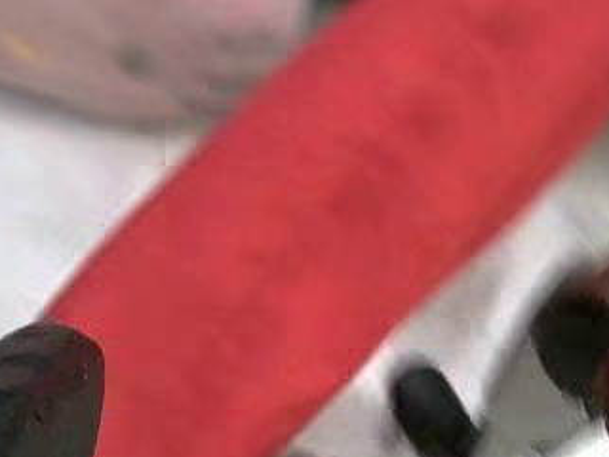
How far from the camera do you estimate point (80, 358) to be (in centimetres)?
9.1

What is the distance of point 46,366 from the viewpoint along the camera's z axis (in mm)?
83

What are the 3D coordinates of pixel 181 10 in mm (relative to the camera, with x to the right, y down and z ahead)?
(-97, -170, 628)

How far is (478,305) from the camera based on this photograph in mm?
789

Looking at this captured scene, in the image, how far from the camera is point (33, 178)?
2.432ft

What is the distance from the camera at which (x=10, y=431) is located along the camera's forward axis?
67 millimetres

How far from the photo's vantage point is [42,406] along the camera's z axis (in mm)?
74

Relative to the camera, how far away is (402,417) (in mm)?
725

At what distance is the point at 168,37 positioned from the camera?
644 mm

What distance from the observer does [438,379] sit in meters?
0.740
